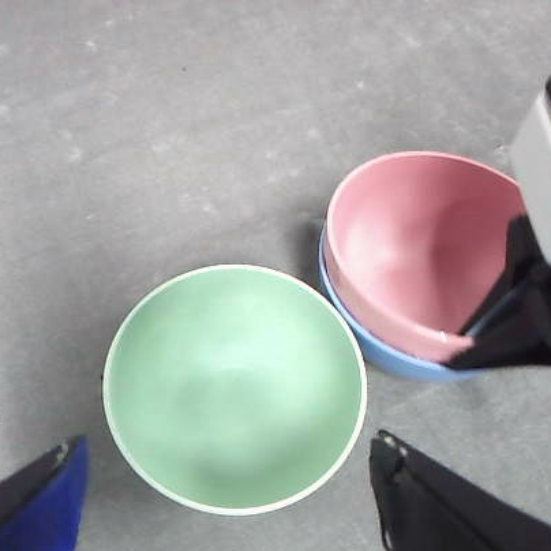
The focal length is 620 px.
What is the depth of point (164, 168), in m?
0.514
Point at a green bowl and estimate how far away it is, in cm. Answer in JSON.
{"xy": [235, 389], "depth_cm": 42.4}
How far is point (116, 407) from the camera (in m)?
0.356
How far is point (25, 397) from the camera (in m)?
0.426
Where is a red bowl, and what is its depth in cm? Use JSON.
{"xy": [419, 251], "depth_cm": 44.2}
